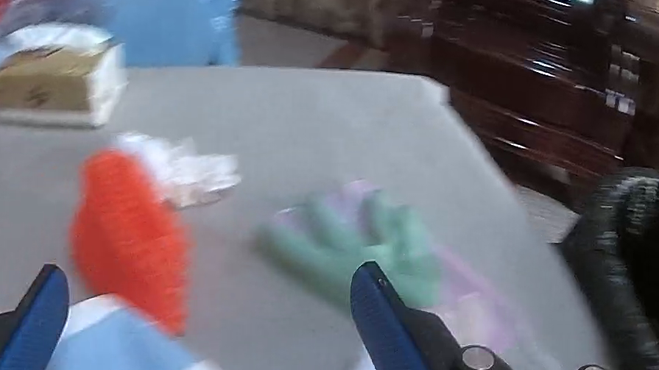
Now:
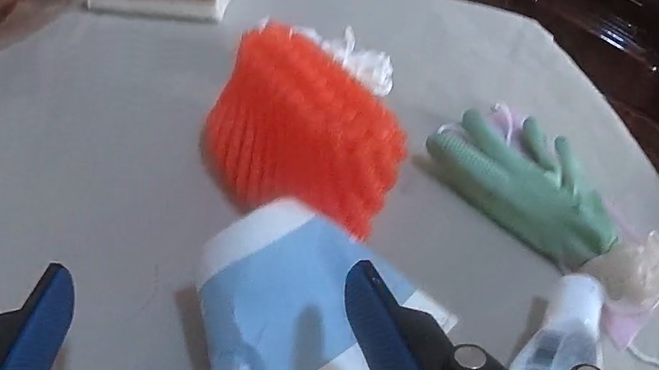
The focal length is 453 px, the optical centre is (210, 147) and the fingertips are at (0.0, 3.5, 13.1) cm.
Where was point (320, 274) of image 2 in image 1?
[121, 351]
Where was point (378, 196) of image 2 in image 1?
[173, 291]
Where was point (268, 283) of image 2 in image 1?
[83, 356]
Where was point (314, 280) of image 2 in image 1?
[117, 355]
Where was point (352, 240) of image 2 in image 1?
[149, 327]
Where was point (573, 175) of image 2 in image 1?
[410, 241]
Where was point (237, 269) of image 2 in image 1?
[64, 345]
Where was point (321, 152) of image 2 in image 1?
[120, 261]
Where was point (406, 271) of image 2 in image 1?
[197, 349]
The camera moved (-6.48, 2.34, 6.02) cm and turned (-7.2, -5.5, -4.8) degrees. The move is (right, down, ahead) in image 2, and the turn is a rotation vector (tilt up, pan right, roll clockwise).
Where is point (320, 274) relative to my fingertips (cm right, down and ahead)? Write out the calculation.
Match in image 1: (121, 351)
Lens distortion: too large to triangulate
Estimated depth ≈ 14.2 cm
Right of the camera ≈ 3.6 cm
Down from the camera ≈ 4.2 cm
From the fingertips = (right, down, depth) - fingertips = (3.6, 4.2, 14.2) - (0.0, 3.5, 13.1) = (3.6, 0.7, 1.1) cm
Between the fingers? maybe
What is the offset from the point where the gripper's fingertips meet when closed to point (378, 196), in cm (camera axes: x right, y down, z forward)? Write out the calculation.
Match in image 1: (173, 291)
Lens distortion: small
Without the rotation = (173, 291) rotated by (7.2, 5.5, 4.8) degrees = (208, 228)
Disparity in x = 208 - 378 = -170 px
Pixels from centre = 208 - 210 = -2 px
Depth = (focal length × move right - pixels from centre × move ahead) / disparity = (453 × (-6.48) - (-2) × 6.02) / (-170) = (-2935.44 - (-12.04)) / (-170) = -2923.4 / (-170) = 17.2 cm
Right of the camera ≈ 6.8 cm
Down from the camera ≈ 2.0 cm
From the fingertips = (right, down, depth) - fingertips = (6.8, 2.0, 17.2) - (0.0, 3.5, 13.1) = (6.8, -1.5, 4.1) cm
Between the fingers? no
